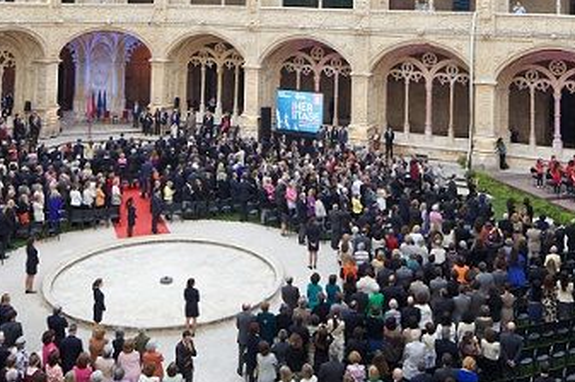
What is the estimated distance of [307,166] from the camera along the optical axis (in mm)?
24634

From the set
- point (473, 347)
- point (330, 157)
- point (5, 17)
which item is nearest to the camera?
point (473, 347)

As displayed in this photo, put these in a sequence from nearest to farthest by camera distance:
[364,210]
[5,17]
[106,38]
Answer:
[364,210] < [5,17] < [106,38]

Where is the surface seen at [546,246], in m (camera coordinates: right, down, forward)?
(6.34, 1.35, 17.59)

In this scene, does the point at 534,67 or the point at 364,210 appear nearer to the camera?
the point at 364,210

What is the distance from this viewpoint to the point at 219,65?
38608mm

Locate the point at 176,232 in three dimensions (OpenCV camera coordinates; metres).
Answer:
(-3.42, 1.27, 22.58)

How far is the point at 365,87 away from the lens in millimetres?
33514

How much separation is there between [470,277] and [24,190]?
13.1 metres

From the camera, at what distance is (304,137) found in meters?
32.1

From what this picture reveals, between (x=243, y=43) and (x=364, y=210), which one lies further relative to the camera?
(x=243, y=43)

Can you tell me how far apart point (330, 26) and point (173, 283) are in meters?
19.2

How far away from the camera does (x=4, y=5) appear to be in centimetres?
3342

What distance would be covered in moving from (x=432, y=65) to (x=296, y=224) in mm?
14888

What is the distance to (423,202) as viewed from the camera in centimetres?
2199

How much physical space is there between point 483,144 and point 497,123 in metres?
1.36

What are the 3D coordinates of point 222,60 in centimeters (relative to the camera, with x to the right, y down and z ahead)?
(-349, -705, 3861)

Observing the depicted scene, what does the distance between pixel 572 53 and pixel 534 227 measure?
1414 cm

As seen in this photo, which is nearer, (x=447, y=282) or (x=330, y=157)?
(x=447, y=282)

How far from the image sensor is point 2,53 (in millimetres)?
35968

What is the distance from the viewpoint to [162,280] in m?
18.1

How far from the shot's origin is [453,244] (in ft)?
58.2

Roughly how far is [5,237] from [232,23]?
63.0ft
